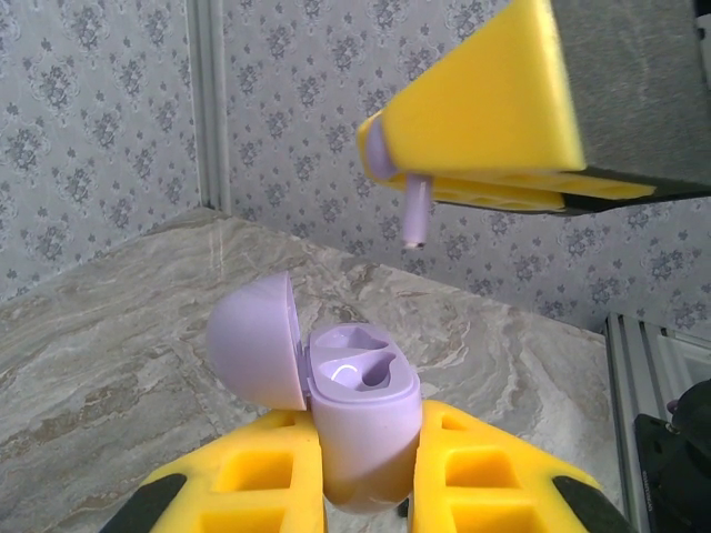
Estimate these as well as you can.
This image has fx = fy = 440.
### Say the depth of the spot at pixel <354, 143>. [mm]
713 millimeters

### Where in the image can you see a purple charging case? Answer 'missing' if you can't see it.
<356, 444>

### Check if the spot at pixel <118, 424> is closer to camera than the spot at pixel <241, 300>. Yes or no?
no

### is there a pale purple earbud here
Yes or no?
yes

